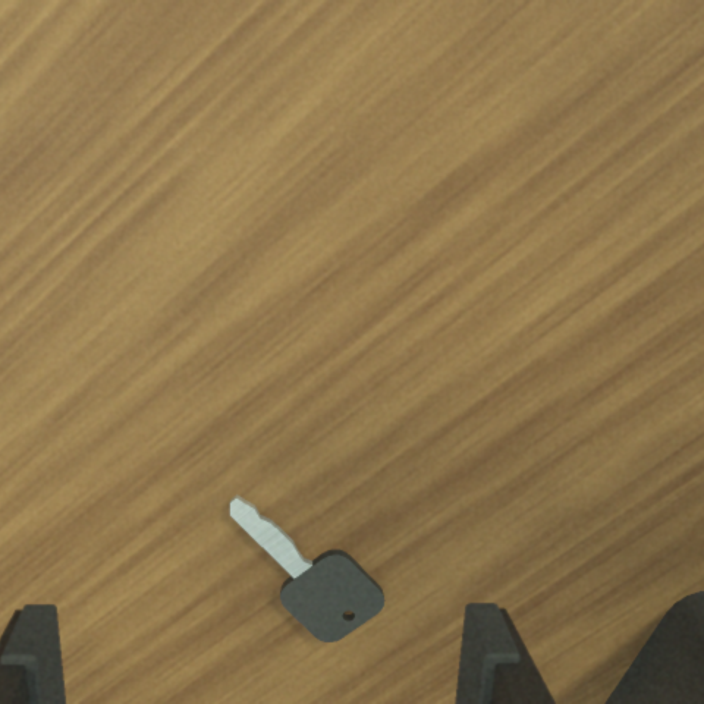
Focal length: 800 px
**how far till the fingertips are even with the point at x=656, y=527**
That'd be 9.0cm.

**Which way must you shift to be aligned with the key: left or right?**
My answer: right.

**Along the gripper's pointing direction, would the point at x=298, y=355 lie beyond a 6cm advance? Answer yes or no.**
yes

